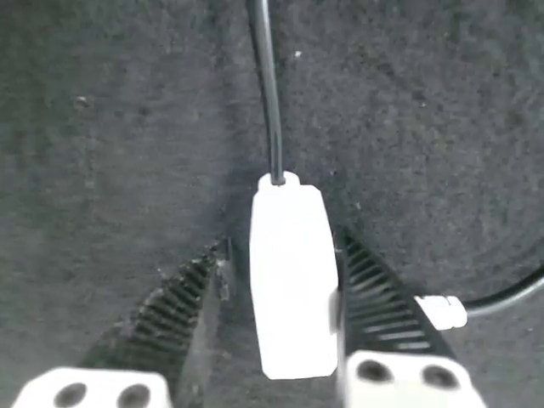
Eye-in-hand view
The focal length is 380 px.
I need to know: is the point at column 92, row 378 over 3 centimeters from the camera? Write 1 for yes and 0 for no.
1
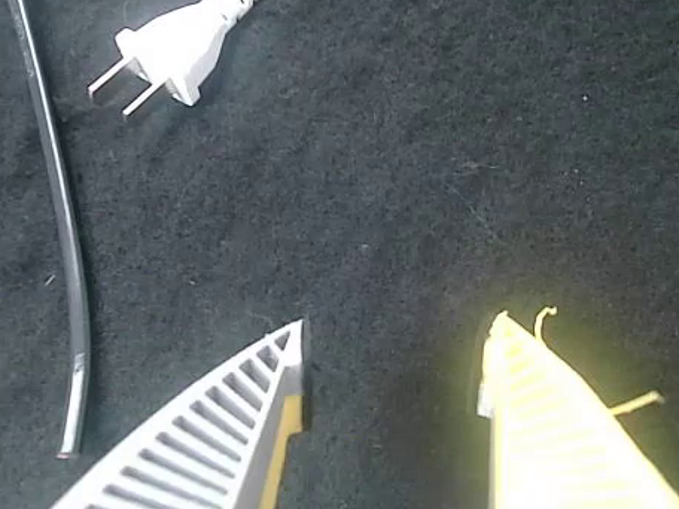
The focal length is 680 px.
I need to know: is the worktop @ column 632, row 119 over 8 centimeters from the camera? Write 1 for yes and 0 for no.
1
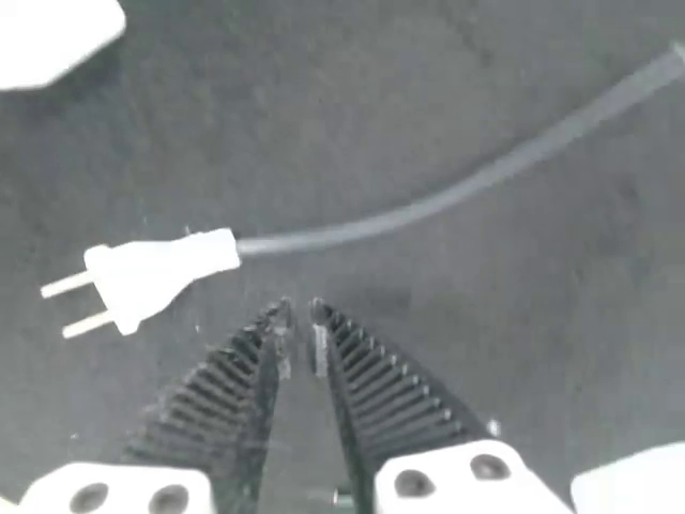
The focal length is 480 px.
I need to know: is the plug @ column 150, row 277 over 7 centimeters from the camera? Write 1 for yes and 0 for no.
1
